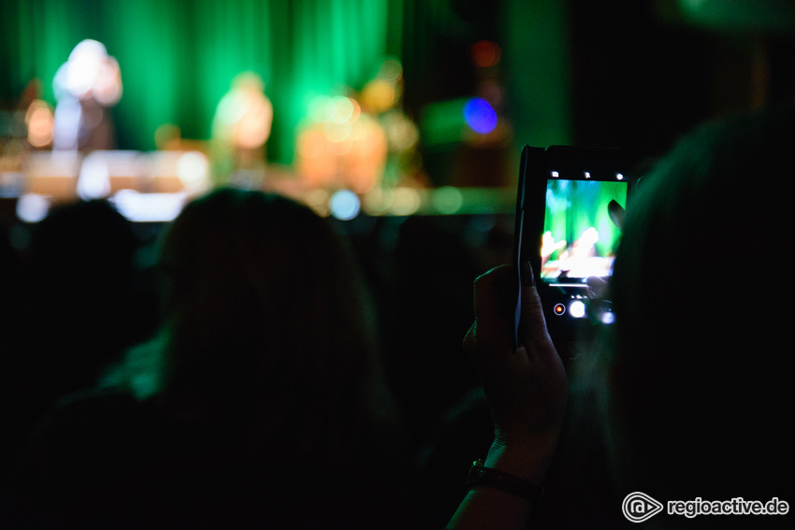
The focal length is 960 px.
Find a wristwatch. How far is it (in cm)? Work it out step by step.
Pixel: (502, 482)
Endpoints: (469, 471), (541, 494)
Apparent size = sqrt((541 - 469)^2 + (494 - 471)^2) = 76 px
Physical size ≈ 5.5 cm
Distance from the camera = focal length * physical size / apparent size = 960 * 5.5 / 76 = 69.5 cm
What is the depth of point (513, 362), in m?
0.696
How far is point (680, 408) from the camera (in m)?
0.603
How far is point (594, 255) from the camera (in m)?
0.691
